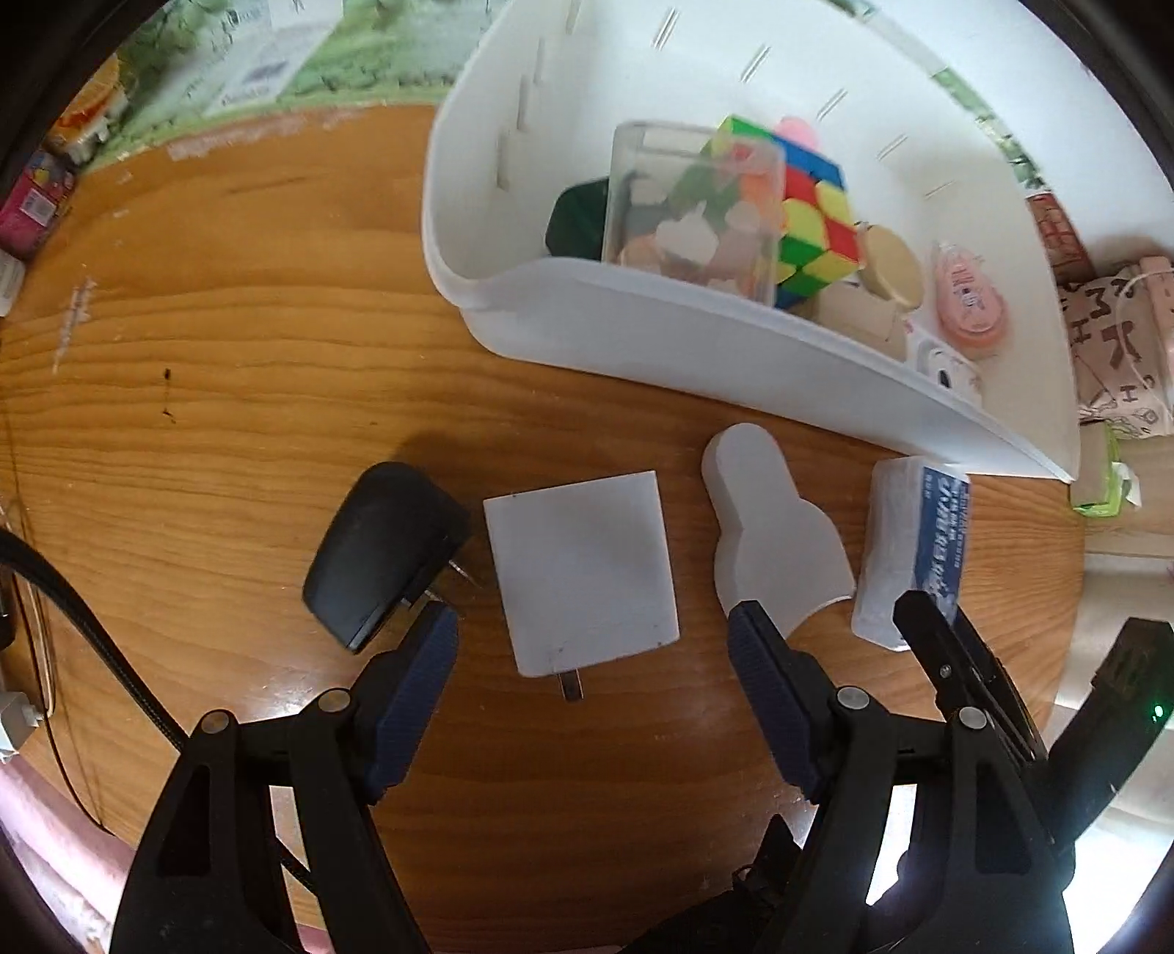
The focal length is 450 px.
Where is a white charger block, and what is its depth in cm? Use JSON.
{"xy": [580, 555], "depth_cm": 13.0}
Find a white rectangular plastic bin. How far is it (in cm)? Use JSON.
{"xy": [536, 107], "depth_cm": 15.0}
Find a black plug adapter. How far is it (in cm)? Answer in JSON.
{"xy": [397, 528], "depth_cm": 12.4}
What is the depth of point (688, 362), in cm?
12.4
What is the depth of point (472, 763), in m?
0.150
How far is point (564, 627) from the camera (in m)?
0.129
